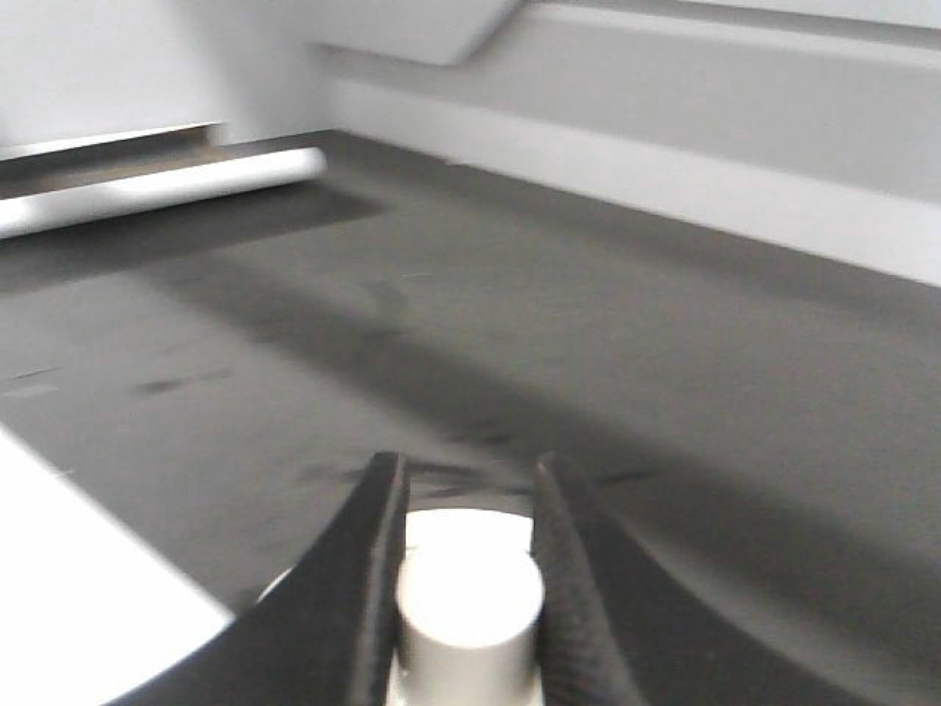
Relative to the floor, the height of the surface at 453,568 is 191mm.
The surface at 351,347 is 0mm above the floor.
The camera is 267mm above the floor.
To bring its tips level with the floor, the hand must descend 185mm.
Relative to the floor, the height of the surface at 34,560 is 20mm.
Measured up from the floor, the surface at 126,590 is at 21mm.
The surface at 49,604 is 19mm above the floor.
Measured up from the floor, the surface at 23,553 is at 20mm.
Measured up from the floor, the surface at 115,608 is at 20mm.
